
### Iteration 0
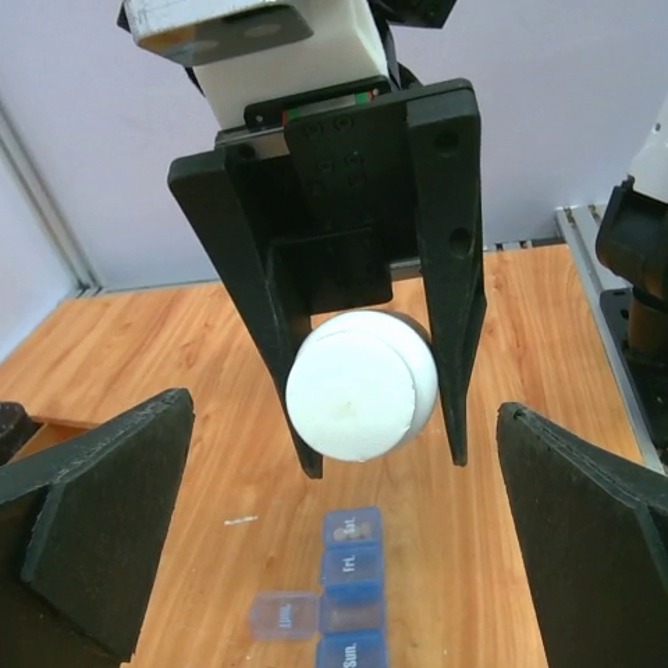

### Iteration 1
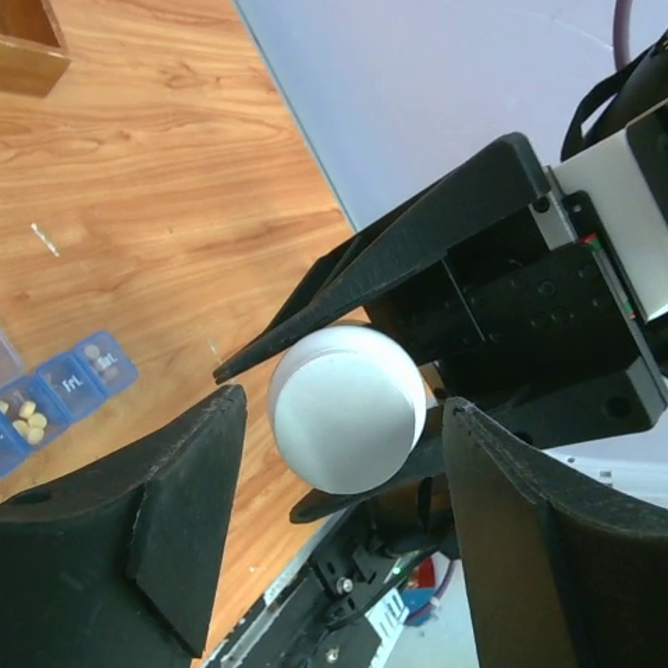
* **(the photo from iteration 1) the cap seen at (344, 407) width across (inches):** 1.8
